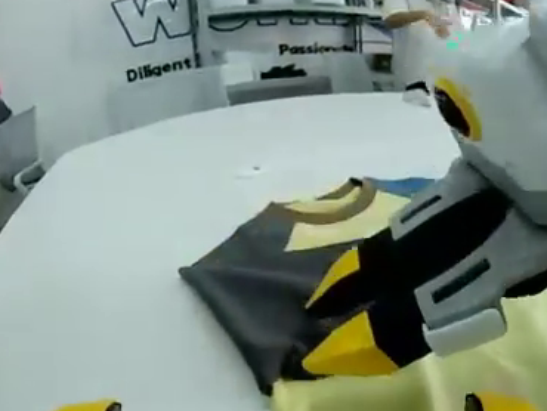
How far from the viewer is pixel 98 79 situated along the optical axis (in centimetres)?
209.4

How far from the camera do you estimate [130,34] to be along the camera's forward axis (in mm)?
2070

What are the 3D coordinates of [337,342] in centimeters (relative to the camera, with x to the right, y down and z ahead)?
(3.0, 6.3, 13.4)

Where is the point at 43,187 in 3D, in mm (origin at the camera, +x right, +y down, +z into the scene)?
(-527, -68, 584)

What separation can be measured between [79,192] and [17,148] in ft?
5.478

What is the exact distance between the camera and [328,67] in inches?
79.21

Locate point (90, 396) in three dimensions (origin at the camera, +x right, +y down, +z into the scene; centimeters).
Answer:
(-13.0, 12.6, 16.0)

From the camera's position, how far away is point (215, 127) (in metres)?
0.751

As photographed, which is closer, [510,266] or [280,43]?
[510,266]

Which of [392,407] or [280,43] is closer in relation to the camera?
[392,407]

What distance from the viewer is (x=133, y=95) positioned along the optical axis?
102.0cm

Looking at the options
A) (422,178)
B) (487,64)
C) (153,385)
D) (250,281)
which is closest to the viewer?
(487,64)

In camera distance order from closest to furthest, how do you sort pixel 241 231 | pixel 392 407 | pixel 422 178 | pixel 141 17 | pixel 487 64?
1. pixel 487 64
2. pixel 392 407
3. pixel 241 231
4. pixel 422 178
5. pixel 141 17

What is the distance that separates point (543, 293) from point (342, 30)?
121.88 inches

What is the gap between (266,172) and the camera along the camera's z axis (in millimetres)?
458

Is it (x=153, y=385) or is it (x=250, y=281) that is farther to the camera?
(x=250, y=281)

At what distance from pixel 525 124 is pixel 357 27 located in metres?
3.187

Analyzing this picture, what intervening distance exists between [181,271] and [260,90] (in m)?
1.954

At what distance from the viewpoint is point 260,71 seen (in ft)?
7.119

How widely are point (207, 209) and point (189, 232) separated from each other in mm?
51

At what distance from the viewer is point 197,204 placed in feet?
1.282

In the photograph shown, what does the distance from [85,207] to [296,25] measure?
8.914 feet

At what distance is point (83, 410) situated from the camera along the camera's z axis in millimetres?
73
